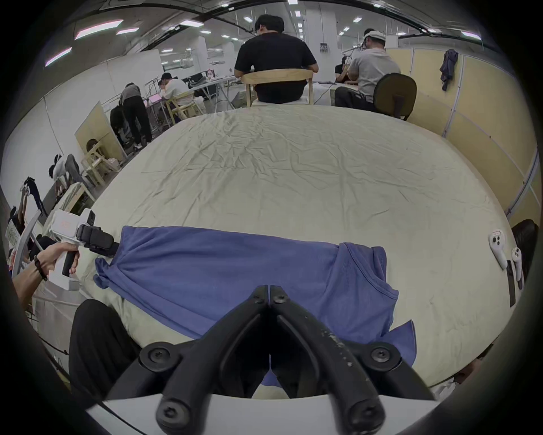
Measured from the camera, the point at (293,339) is 61 mm away.
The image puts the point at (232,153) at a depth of 453 mm.
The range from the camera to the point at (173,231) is 286 mm.
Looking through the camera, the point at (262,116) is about 673 mm away.
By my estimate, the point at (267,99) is 1015 mm from the camera.
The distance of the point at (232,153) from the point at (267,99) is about 908 mm.
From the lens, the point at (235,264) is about 233 mm away.
